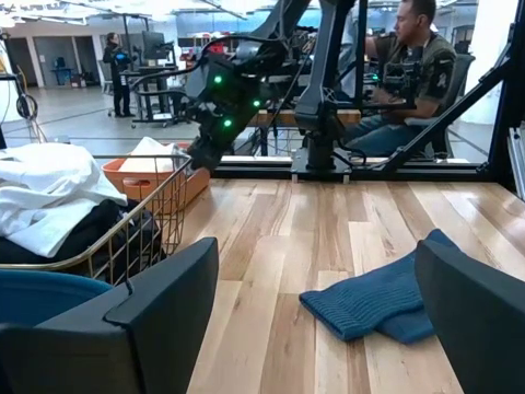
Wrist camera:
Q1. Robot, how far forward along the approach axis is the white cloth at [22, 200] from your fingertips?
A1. ~175 millimetres.

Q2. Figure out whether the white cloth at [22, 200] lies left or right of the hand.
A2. Left.

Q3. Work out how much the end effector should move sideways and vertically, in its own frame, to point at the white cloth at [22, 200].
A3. 229 millimetres left / 44 millimetres down.

